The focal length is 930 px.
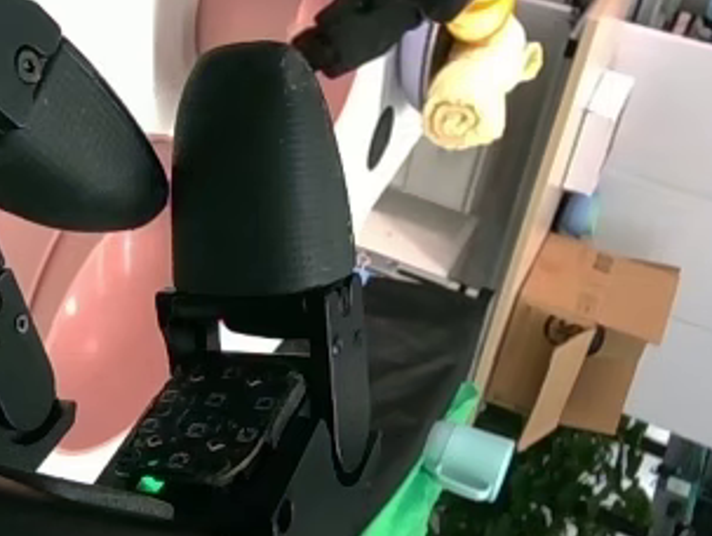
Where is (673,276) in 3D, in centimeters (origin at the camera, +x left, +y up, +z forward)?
(-61.6, -2.0, 189.0)

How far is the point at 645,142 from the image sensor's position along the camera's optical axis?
1.827 metres

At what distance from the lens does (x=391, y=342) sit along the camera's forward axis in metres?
1.058

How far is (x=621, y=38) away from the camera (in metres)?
1.738

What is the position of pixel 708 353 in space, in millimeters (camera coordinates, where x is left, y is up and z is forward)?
(-742, -186, 2041)

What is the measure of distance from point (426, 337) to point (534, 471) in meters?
2.256

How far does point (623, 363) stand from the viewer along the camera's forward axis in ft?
6.181

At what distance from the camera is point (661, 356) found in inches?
81.97

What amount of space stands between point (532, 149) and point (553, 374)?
44.9cm

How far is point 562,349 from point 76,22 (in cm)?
154.5

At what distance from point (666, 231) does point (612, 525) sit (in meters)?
1.676

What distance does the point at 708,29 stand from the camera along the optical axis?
2.099 meters

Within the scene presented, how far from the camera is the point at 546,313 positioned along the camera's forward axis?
1.839 m

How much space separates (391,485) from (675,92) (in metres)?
1.104

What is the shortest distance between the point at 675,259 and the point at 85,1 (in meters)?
1.750

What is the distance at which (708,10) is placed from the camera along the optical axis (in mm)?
2088

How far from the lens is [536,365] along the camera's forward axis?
1.919 m

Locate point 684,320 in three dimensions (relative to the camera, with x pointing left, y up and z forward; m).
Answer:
(-0.683, -0.114, 2.015)
